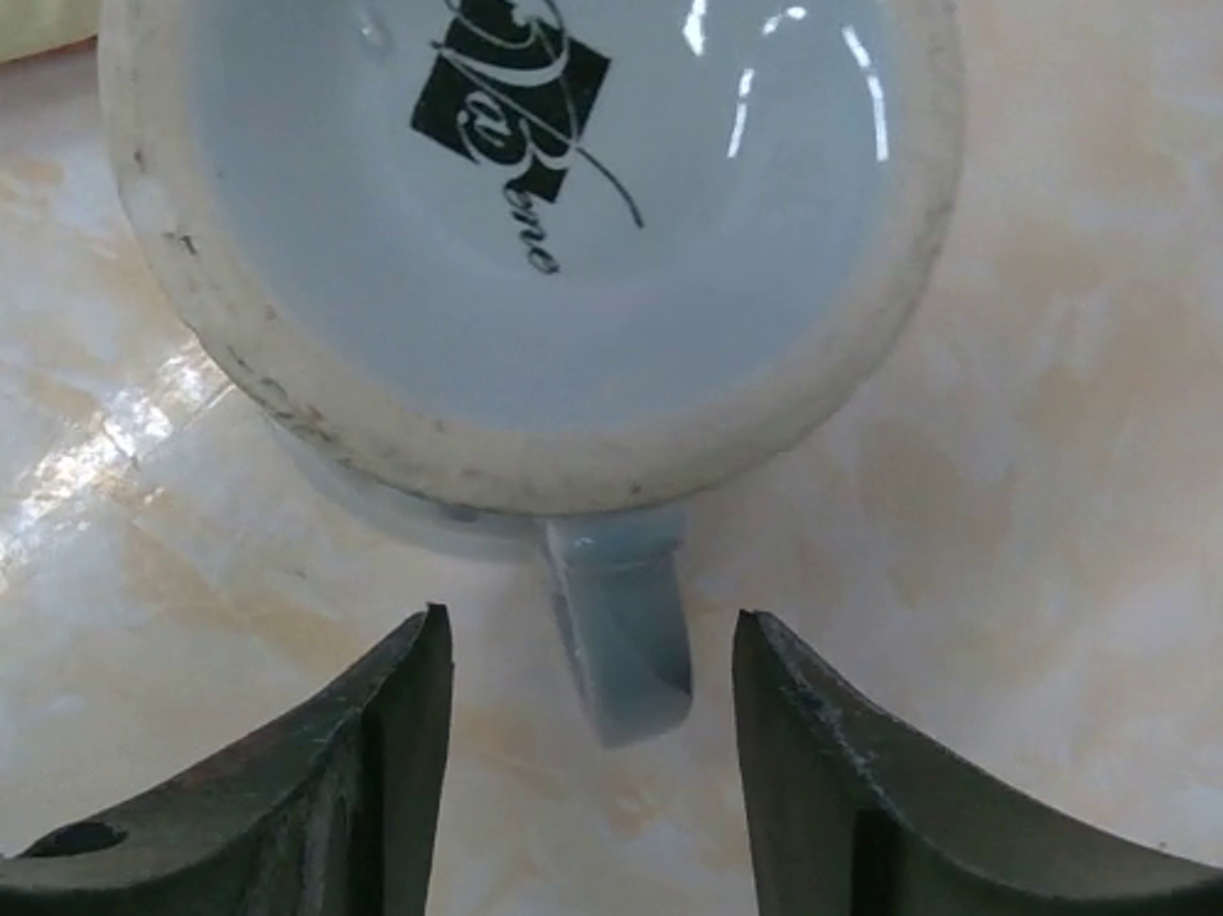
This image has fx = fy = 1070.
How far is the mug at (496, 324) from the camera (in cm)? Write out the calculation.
Physical span ≈ 5.6 cm
Edge pixels: (190, 324), (902, 324)
Apparent span = 902 - 190 = 712 px
Distance from the camera = focal length * physical span / apparent span = 1070 * 5.6 / 712 = 8.4 cm
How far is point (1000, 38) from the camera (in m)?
0.188
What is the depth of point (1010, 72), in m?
0.188
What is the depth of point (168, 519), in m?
0.167
